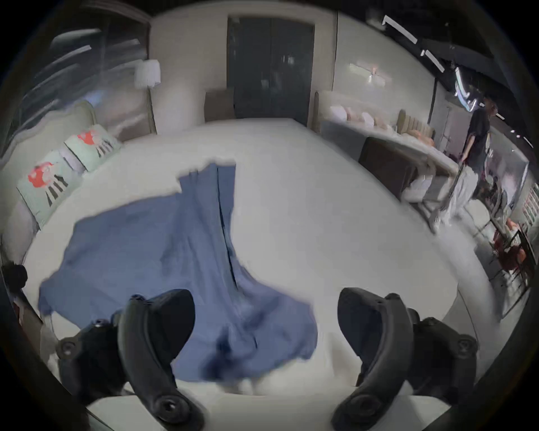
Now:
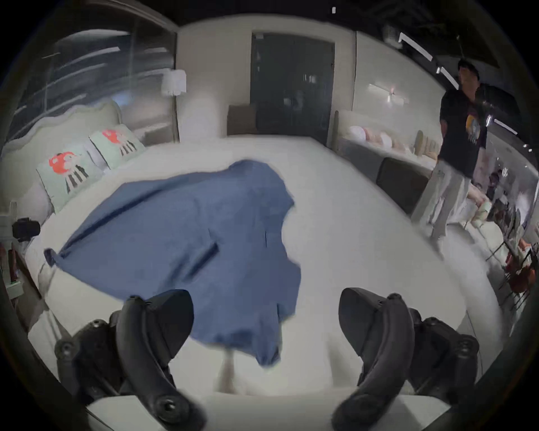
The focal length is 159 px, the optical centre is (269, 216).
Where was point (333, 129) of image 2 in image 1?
[313, 110]
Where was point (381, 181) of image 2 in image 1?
[364, 160]
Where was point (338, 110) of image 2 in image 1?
[318, 91]
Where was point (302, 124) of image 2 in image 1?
[282, 106]
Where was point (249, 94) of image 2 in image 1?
[226, 78]
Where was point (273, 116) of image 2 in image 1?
[251, 99]
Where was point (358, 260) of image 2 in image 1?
[348, 251]
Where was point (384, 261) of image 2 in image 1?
[374, 251]
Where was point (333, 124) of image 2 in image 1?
[313, 105]
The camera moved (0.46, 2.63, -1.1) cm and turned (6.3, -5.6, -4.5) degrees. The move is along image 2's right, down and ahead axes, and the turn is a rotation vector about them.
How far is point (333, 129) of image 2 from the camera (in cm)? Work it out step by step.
Match in image 1: (313, 110)
Lens distortion: too large to triangulate
Depth by eye ≈ 257.6 cm
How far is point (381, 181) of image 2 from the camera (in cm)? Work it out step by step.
Match in image 1: (364, 160)
Lens distortion: too large to triangulate
Depth by eye ≈ 143.9 cm
